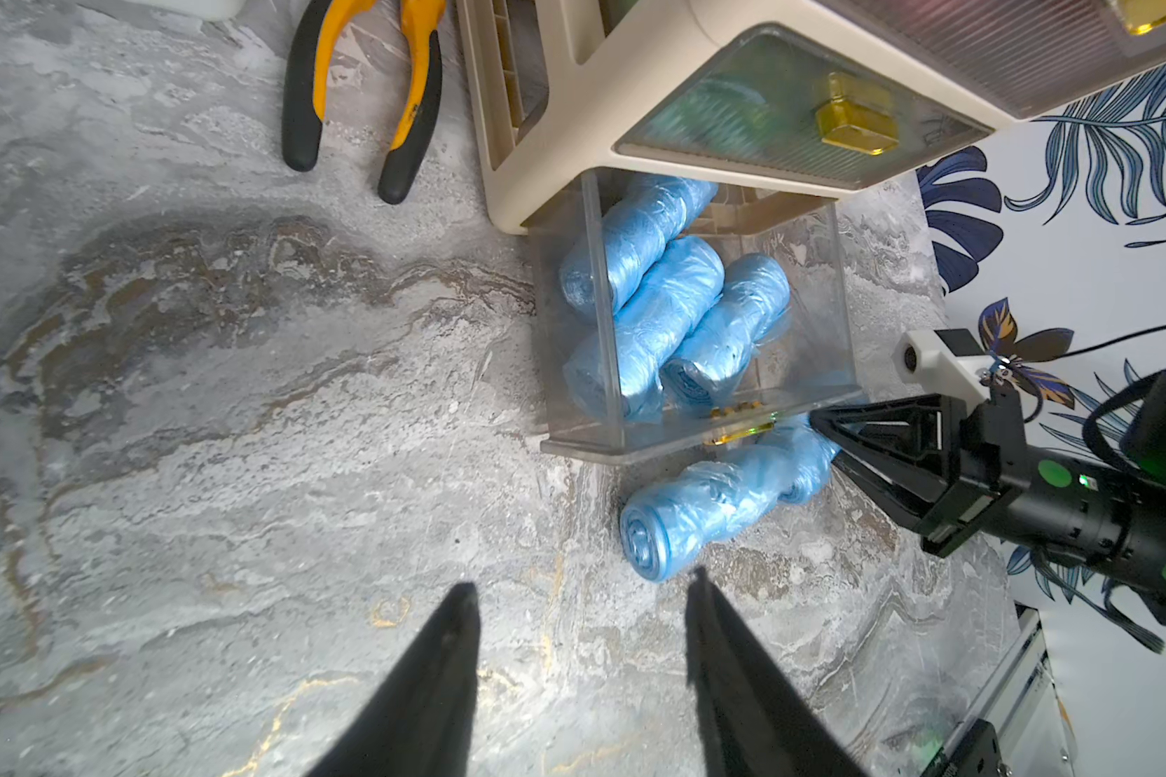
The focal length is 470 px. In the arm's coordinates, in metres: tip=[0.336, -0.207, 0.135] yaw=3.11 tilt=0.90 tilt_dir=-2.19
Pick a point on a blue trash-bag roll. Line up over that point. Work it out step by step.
Blue trash-bag roll: pixel (661, 206)
Where the gripper would land: (417, 539)
Gap right in the picture ≈ 0.093 m
Gap up in the picture ≈ 0.146 m
Picture right, in the arm's axes = (cos(yaw), sin(yaw)) = (cos(3.11), sin(3.11)) = (-1.000, 0.032)
Picture up, in the arm's axes = (-sin(yaw), cos(yaw)) = (-0.032, -1.000)
Move = gap right × picture right + gap up × picture up = 0.093 × (-1.000, 0.032) + 0.146 × (-0.032, -1.000) = (-0.098, -0.143) m
Target = tip + move = (0.336, -0.207) + (-0.098, -0.143) = (0.238, -0.350) m
Distance to move = √((-0.098)² + (-0.143)²) = 0.173 m
Lined up already (within 0.02 m)? 0.173 ≥ 0.02, so no
